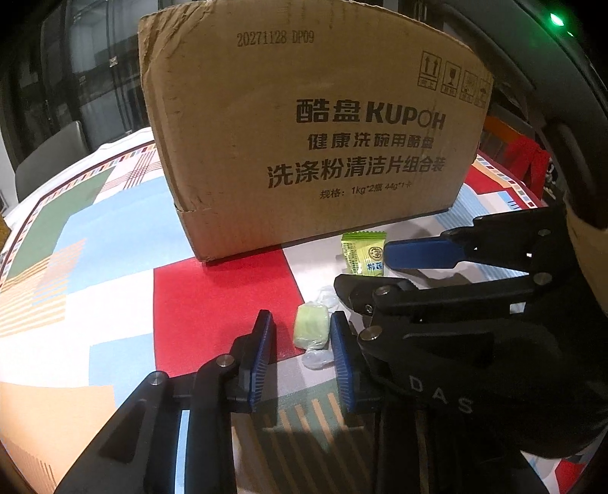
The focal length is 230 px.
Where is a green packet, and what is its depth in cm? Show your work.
Pixel: (361, 247)
Endpoints: (343, 253), (383, 253)
Apparent size = 383 - 343 = 40 px
True size ≈ 2.5 cm
Depth = focal length × true size / apparent size = 230 × 2.5 / 40 = 14.4 cm
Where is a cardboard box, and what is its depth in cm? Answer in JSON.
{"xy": [298, 119], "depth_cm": 9.6}
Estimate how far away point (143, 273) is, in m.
0.145
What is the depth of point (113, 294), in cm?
13.2
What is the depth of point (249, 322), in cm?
12.7
